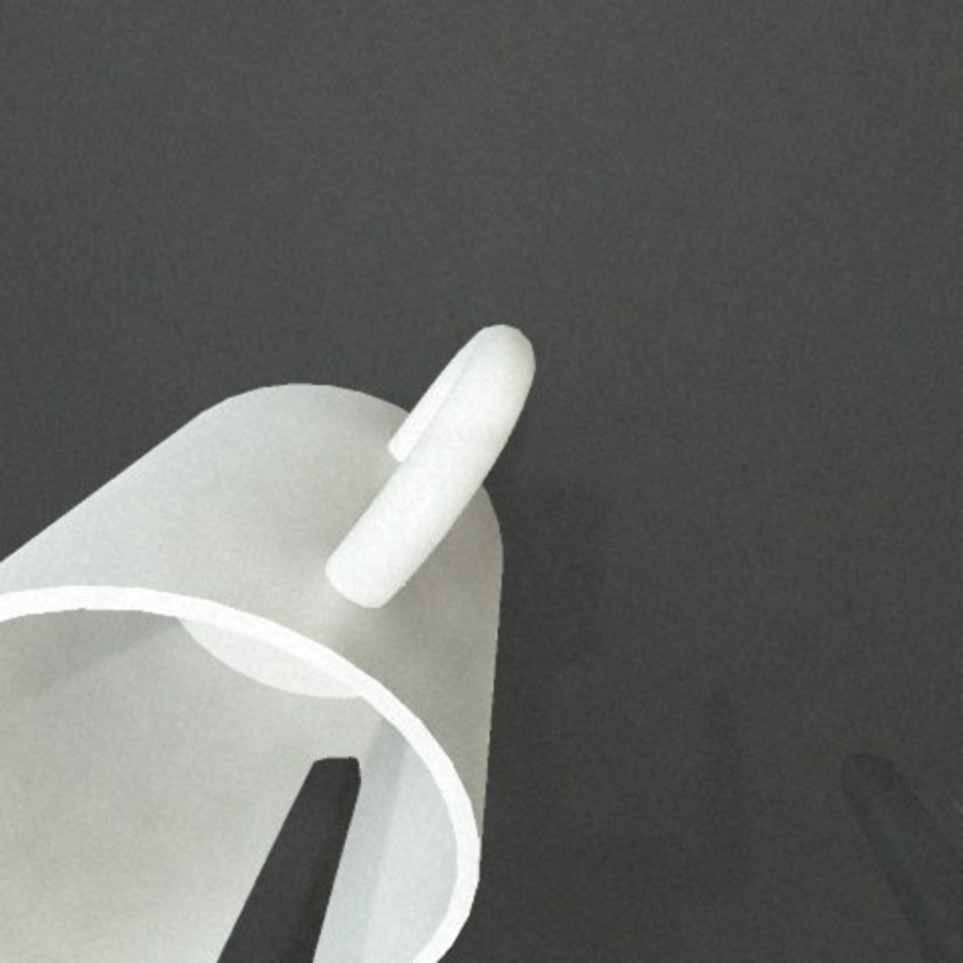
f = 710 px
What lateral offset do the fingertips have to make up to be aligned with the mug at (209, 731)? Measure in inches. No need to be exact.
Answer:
Left: 3 in.
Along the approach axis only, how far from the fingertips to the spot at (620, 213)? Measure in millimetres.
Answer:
74 mm.
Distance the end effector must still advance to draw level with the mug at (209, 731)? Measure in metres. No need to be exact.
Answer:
0.05 m.
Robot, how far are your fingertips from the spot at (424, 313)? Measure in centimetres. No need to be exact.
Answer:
10 cm.
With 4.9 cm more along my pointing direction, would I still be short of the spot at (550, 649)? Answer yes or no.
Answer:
Yes.
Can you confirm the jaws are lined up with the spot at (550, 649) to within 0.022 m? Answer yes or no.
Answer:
No.
